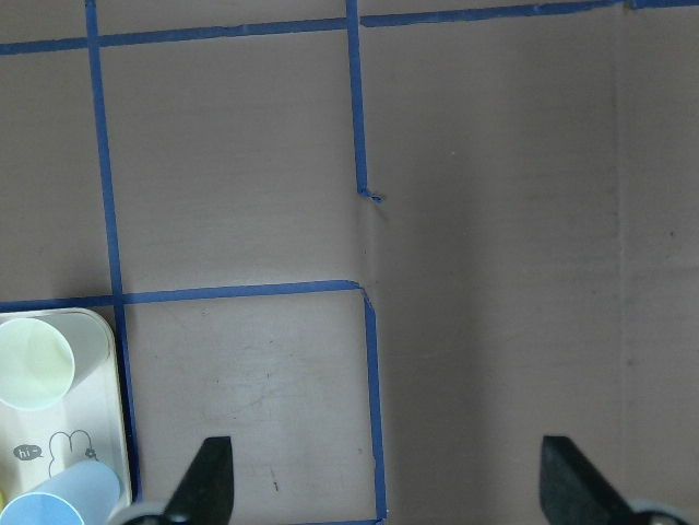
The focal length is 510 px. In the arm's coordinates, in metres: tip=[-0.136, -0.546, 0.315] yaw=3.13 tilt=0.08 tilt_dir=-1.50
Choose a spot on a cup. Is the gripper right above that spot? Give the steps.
Cup: at (49, 352)
Going straight down, the gripper lands at: (371, 315)
Offset right in the image ≈ -0.310 m
Offset up in the image ≈ -0.030 m
Image right, in the arm's axes = (cos(yaw), sin(yaw)) = (cos(3.13), sin(3.13)) = (-1.000, 0.012)
Image up, in the arm's axes = (-sin(yaw), cos(yaw)) = (-0.012, -1.000)
Move = offset right * image right + offset up * image up = -0.310 * (-1.000, 0.012) + (-0.030) * (-0.012, -1.000) = (0.310, 0.026) m
Target = tip + move = (-0.136, -0.546) + (0.310, 0.026) = (0.174, -0.520) m
Length of the move = sqrt(0.310^2 + 0.026^2) = 0.311 m
Lined up (within 0.02 m)? 0.311 >= 0.02, so no
